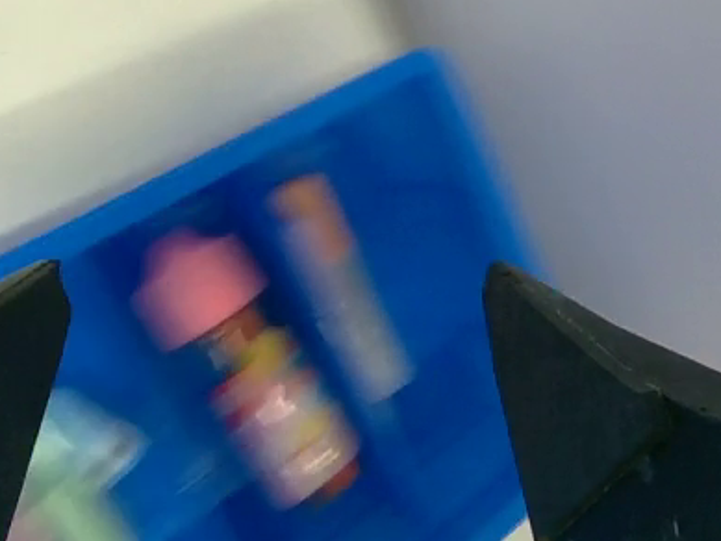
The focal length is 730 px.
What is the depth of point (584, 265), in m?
0.386
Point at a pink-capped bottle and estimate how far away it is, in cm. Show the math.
Location: (201, 289)
Opposite edges: (167, 237), (322, 495)
Apparent span = √((322 - 167)² + (495 - 237)²) = 301 px
Actual span ≈ 12.7 cm
Depth = focal length × actual span / apparent span = 730 × 12.7 / 301 = 30.8 cm
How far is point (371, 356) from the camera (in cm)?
34.9
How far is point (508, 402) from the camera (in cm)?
13.3
